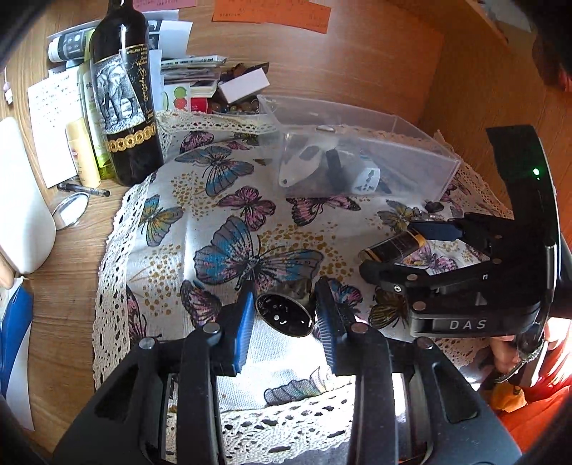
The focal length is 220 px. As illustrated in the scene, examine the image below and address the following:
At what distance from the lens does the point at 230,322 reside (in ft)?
0.27

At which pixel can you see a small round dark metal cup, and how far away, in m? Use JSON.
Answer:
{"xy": [284, 313], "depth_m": 0.114}

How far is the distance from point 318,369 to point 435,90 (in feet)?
2.07

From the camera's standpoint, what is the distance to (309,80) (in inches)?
13.95

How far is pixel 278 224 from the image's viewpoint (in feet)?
0.63

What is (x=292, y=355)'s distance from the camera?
115 mm

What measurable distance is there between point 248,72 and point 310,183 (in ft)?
0.70

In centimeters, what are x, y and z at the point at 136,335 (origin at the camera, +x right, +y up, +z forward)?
(-9.6, -6.7, 10.4)

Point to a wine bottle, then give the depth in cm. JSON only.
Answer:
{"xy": [123, 93], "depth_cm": 14.0}

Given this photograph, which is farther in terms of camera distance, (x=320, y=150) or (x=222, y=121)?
(x=222, y=121)

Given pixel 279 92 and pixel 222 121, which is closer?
pixel 222 121

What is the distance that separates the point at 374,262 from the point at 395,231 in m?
0.08

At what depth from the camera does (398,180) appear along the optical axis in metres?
0.23

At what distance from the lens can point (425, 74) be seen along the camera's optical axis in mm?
361

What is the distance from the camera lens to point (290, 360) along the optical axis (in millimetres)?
113

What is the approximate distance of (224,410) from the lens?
8.2 cm

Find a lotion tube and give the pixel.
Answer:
(82,154)

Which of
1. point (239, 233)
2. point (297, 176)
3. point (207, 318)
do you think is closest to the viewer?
point (207, 318)

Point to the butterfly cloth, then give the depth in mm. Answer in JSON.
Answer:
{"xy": [200, 229], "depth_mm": 173}

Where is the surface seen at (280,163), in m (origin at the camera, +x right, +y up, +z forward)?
(-0.005, 0.059, 0.187)
